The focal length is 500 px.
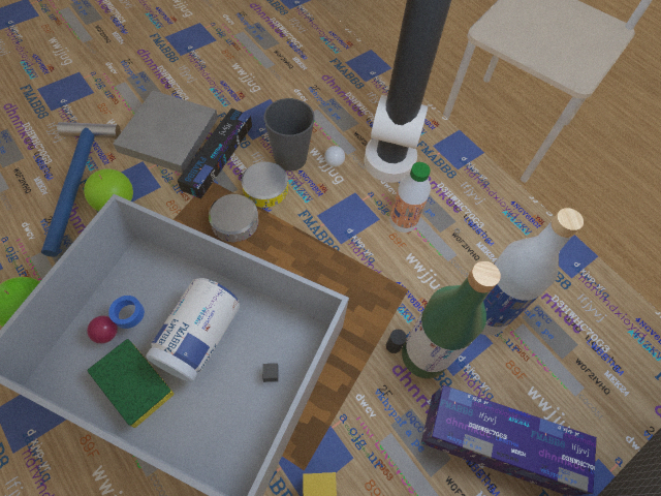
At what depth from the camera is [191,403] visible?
0.738 m

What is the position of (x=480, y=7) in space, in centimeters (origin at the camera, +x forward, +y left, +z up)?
(240.7, -73.1, 116.8)

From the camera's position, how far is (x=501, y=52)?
1579mm

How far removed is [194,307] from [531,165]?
1503mm

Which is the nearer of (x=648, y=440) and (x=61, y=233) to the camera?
(x=648, y=440)

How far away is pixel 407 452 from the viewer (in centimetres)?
72.4

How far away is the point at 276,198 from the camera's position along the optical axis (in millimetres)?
896

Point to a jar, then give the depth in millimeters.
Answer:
(193, 329), 709 millimeters

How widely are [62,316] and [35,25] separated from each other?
29.46 inches

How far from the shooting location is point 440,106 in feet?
6.812

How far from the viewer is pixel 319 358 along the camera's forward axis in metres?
0.662

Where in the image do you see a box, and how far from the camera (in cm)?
[215, 153], 92.7 cm

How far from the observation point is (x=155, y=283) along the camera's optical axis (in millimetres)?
827

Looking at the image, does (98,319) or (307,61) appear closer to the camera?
(98,319)

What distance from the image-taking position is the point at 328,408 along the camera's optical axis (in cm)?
74.7

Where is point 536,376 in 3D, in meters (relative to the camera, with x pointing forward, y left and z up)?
(0.787, -0.328, -0.205)

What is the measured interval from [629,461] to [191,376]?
65.5 centimetres

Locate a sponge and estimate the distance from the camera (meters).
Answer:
(130,383), 0.720 meters

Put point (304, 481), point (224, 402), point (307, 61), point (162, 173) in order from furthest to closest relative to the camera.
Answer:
point (307, 61) > point (162, 173) > point (224, 402) > point (304, 481)

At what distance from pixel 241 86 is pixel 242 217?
0.355 metres
